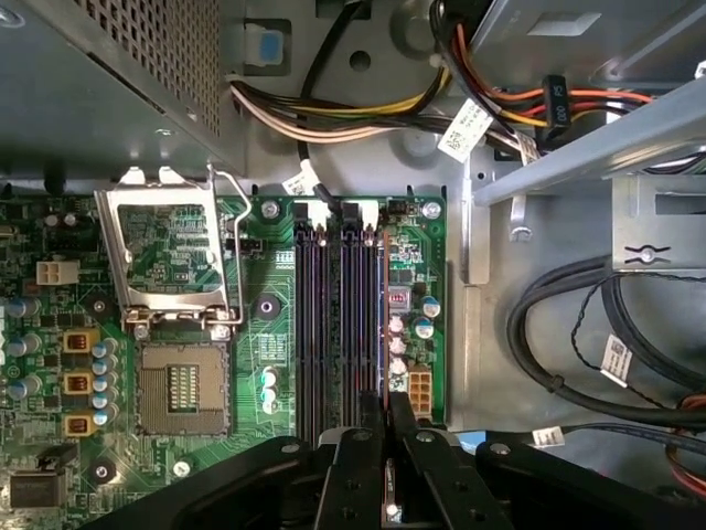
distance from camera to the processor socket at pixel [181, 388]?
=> around 19.7 cm
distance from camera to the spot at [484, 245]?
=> around 20.4 cm
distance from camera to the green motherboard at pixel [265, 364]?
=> around 19.8 cm
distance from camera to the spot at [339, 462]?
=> around 10.0 cm
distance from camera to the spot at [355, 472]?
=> around 9.4 cm
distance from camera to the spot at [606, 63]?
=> around 16.8 cm
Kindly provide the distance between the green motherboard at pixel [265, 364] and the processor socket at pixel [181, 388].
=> around 3.9 cm
